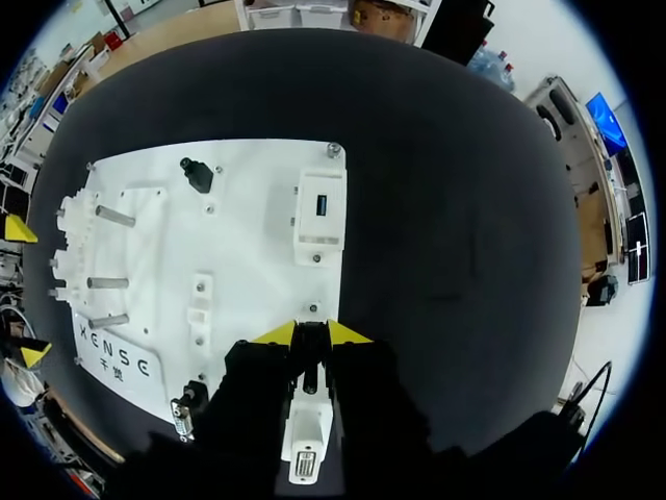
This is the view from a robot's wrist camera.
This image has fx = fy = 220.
spatial distance the blue port @ column 319, row 211 to the point at column 137, row 259 - 14.6 cm
the blue port @ column 319, row 211 or the point at column 482, row 133 farther away - the point at column 482, row 133
lens-to-point at column 137, row 259 distance - 12.8 cm
the point at column 233, row 260 camera distance - 13.4 cm
real distance the point at column 482, row 133 to the point at column 304, row 64 - 20.4 cm
depth of the point at column 468, row 288 - 14.5 cm
the point at column 304, row 64 or the point at column 354, row 335 in front - the point at column 354, row 335
